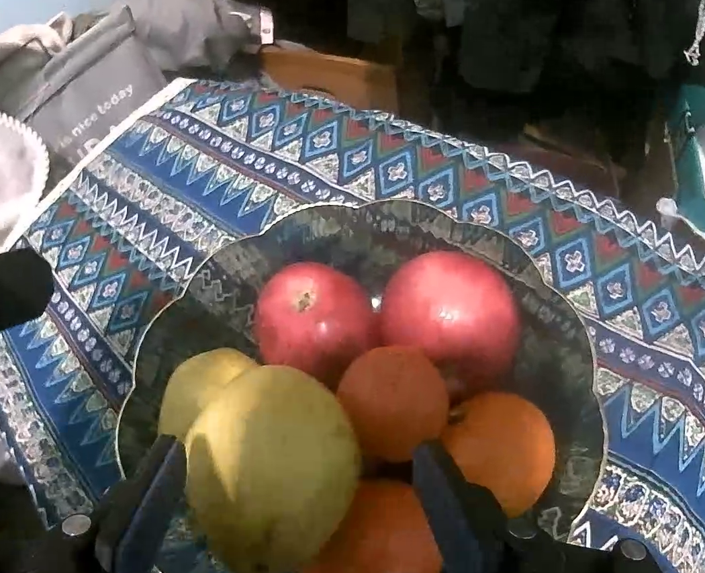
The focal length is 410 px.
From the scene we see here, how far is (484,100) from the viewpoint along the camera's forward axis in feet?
2.258

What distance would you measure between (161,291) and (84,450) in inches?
5.21

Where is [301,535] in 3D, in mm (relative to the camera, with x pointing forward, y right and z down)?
(110, -14, 76)

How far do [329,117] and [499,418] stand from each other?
27.9cm

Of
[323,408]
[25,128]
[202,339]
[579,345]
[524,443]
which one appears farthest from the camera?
[25,128]

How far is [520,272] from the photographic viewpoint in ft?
0.679

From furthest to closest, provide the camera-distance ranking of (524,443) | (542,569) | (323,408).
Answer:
(524,443) → (323,408) → (542,569)

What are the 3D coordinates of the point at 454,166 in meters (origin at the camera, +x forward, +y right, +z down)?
(0.294, 0.077, -0.089)

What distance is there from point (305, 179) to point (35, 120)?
0.351m

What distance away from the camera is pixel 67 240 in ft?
1.076

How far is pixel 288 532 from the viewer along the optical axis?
0.107m

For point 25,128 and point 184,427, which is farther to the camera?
point 25,128

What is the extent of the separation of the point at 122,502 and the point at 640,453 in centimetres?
23.2

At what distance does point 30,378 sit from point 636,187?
2.541ft

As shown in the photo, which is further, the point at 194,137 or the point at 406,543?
the point at 194,137

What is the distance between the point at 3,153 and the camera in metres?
0.306

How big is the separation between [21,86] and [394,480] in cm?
52.7

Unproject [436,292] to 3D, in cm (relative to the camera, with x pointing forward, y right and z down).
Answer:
(18.3, 3.7, 0.2)

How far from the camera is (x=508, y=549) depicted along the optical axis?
0.064 m

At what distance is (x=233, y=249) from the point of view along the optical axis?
0.244 metres

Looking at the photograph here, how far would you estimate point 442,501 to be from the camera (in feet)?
0.282

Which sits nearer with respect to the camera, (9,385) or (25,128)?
(9,385)

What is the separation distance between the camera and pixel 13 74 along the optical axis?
0.985ft
